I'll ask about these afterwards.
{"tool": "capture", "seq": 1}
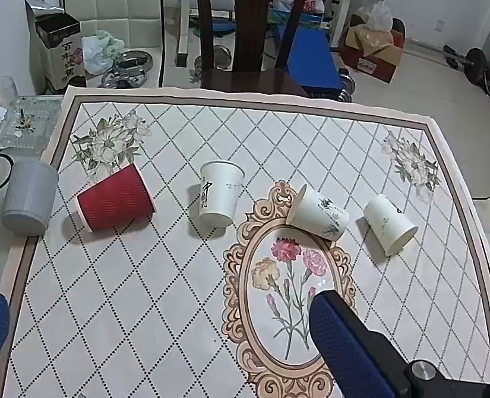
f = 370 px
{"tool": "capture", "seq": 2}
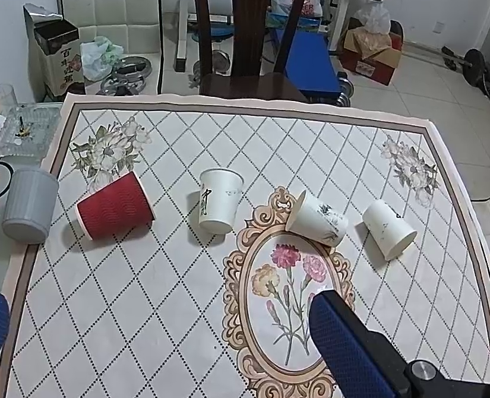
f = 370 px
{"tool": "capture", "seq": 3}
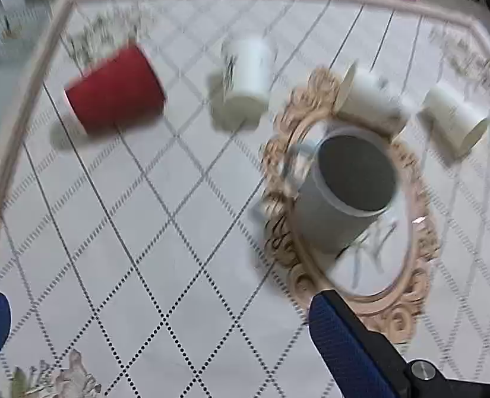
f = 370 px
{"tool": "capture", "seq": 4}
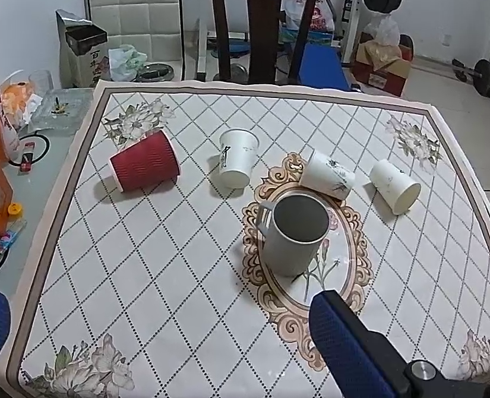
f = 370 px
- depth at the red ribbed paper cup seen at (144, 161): 57.3 centimeters
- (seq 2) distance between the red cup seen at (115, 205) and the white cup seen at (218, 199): 15.5 centimeters
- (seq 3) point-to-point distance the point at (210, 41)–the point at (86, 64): 18.6 centimeters
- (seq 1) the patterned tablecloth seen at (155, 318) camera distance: 48.1 centimeters
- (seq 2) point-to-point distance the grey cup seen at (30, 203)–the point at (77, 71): 76.7 centimeters
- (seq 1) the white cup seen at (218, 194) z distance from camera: 54.9 centimeters
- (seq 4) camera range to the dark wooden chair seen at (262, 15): 128.6 centimeters
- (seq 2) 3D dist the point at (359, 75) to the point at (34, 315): 230.4 centimeters
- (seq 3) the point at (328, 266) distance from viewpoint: 36.6 centimeters
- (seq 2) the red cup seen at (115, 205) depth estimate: 50.4 centimeters
